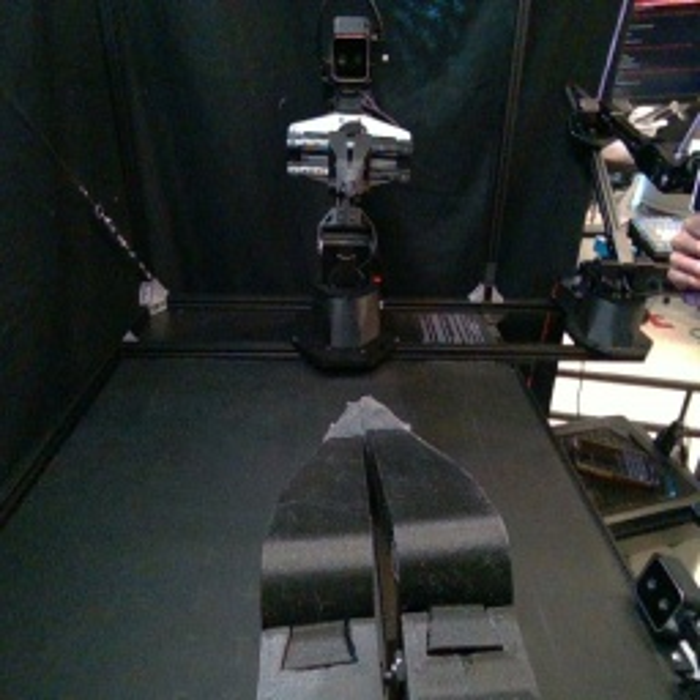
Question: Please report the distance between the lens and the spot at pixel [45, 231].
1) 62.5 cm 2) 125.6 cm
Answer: 1

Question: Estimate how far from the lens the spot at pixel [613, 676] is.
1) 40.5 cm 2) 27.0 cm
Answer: 1

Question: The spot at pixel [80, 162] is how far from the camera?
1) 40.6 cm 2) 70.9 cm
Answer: 2

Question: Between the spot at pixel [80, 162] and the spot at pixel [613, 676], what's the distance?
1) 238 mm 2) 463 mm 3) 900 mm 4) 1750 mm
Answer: 3

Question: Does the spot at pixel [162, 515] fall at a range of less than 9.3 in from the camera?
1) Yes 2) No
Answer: 2

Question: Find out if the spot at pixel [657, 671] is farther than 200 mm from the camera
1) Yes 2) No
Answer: 1

